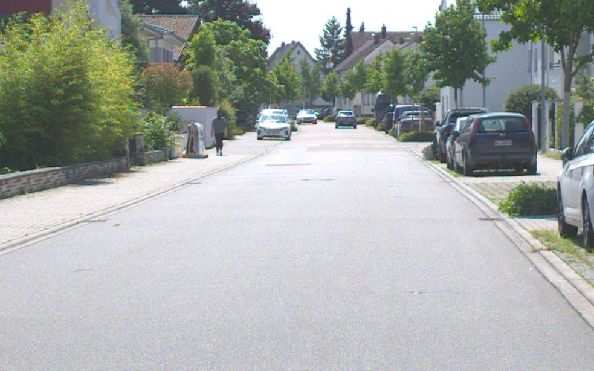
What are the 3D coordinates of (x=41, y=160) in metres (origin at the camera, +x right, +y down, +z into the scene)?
(-5.51, -0.54, 44.68)

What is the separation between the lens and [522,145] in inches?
1913

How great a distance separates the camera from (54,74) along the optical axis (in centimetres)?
4555

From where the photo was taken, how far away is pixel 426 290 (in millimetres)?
17356

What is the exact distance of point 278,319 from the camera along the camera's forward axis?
14939 millimetres

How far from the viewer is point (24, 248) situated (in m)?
23.8

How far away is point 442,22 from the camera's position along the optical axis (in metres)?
69.0

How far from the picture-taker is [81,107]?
1777 inches

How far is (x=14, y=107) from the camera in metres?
44.7

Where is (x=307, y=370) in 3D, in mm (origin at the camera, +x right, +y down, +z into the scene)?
(59, 1092, 12280)

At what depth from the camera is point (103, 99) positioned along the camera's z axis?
45470mm

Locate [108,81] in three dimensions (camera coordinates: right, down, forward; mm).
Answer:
(-4157, -2277, 45783)
